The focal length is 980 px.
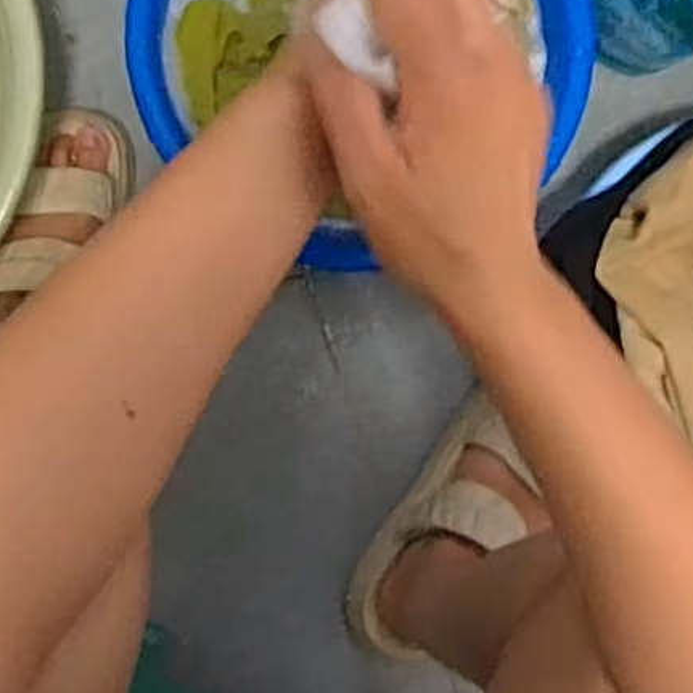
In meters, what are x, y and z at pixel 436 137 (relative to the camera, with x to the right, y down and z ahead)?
(0.030, -0.070, 0.322)

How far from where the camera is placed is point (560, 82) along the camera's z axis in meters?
0.74

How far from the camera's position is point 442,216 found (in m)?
0.33

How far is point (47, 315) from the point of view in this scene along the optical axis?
1.000ft

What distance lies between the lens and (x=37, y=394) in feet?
0.97

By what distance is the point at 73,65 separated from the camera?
0.77 meters

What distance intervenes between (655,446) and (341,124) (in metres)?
0.16

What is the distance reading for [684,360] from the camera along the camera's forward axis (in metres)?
0.69

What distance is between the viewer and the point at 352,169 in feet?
1.06

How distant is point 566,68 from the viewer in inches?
28.77

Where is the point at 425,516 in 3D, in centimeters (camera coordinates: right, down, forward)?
(6.0, 12.8, 78.1)

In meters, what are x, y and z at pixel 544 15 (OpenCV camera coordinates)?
(0.152, -0.255, 0.732)

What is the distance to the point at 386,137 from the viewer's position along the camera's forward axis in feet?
1.05
